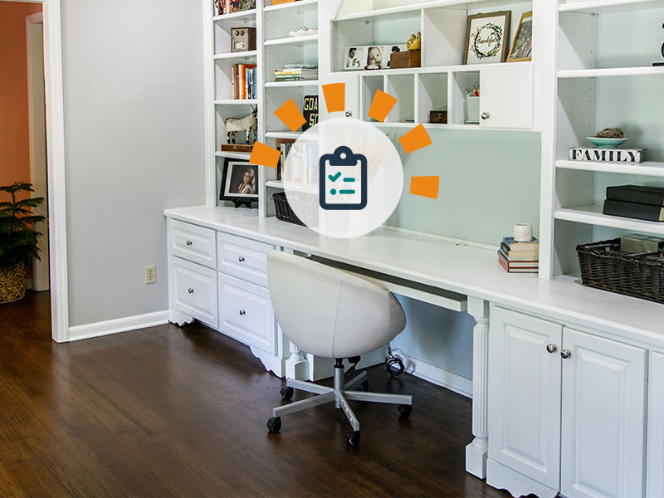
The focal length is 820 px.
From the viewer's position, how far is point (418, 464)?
122 inches

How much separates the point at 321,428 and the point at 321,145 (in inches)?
60.9

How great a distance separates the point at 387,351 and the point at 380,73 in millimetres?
1436

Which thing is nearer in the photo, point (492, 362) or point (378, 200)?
point (492, 362)

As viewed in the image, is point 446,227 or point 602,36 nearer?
point 602,36

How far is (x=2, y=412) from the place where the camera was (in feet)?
12.1

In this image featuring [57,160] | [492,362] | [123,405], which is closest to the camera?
[492,362]

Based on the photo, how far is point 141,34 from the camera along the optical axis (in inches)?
194

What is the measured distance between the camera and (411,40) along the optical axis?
12.0 ft

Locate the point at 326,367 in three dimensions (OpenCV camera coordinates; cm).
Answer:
(-3, 59, 407)

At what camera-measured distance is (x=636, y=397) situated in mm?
2420

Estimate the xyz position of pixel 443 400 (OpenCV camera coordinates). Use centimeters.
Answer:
(52, 70, 377)

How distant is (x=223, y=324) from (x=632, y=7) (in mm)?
2744

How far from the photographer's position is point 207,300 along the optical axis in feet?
15.6

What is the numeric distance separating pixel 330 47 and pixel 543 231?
162 centimetres

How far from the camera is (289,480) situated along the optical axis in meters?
2.97

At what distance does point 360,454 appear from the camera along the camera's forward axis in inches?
126

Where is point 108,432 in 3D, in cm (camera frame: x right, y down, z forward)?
(-94, 77, 345)

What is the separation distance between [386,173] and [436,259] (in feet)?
2.78

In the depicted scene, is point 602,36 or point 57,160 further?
point 57,160

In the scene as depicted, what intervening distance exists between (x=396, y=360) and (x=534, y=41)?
1823 mm

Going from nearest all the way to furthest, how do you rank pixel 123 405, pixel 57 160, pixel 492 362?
pixel 492 362 < pixel 123 405 < pixel 57 160

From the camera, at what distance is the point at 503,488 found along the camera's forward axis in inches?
114
